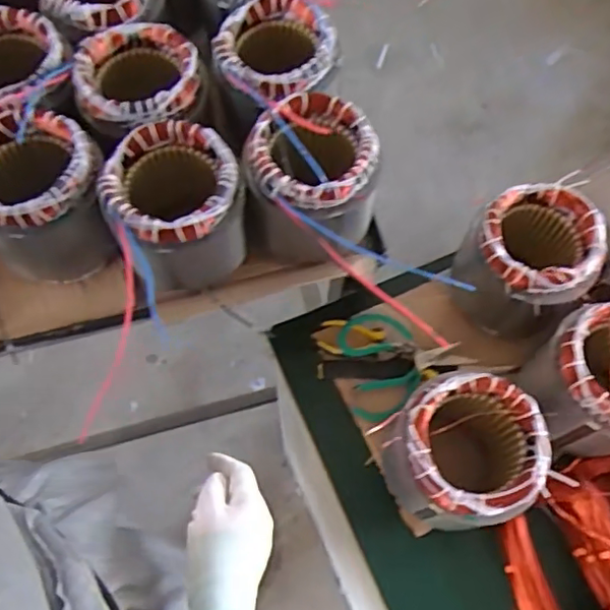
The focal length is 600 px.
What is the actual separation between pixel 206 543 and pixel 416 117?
1.629 metres

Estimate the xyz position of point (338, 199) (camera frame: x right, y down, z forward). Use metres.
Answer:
(0.036, -0.113, 0.643)

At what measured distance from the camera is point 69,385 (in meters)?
1.574

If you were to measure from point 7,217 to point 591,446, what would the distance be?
0.710 m

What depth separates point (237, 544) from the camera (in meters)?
0.496

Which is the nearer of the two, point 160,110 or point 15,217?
point 15,217

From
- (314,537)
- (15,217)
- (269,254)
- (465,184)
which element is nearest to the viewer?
(15,217)

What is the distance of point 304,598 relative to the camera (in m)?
1.332

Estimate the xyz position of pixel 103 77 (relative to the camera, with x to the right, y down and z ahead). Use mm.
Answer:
(-259, -292, 768)

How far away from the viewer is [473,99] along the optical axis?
1863mm

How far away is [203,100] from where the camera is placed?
0.725 metres

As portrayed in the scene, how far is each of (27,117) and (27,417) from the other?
3.601ft

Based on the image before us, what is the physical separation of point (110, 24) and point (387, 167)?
122.3 cm

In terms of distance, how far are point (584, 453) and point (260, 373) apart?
3.190 ft

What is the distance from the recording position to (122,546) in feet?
1.833

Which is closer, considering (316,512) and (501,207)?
(501,207)

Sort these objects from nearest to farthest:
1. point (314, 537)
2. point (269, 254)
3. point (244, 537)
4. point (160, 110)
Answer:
point (244, 537) < point (160, 110) < point (269, 254) < point (314, 537)

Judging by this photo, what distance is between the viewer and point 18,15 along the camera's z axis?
729 mm

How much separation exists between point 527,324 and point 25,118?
65.9cm

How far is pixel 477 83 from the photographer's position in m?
1.868

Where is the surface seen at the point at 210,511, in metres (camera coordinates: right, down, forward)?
(-0.081, 0.178, 0.515)

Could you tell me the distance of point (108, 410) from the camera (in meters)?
1.553
